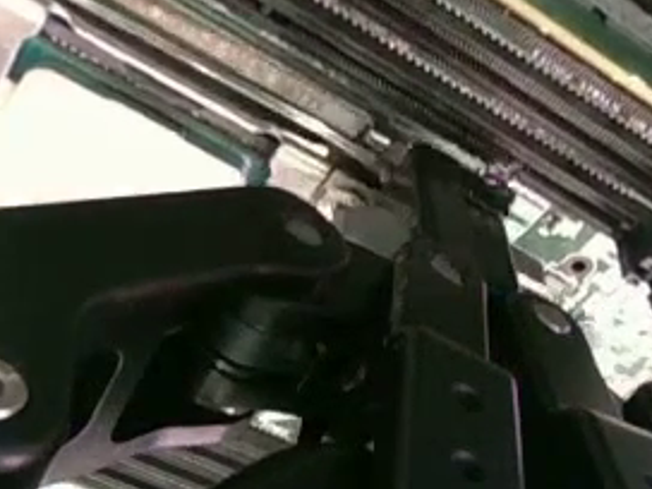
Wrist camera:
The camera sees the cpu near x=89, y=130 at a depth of 15 centimeters.
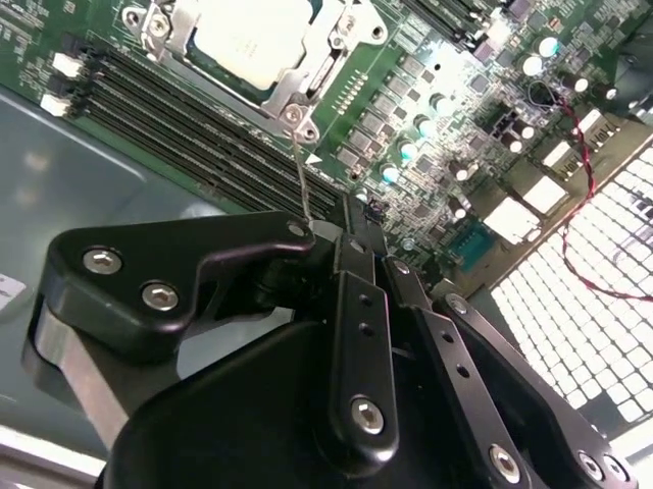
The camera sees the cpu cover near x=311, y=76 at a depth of 19 centimeters.
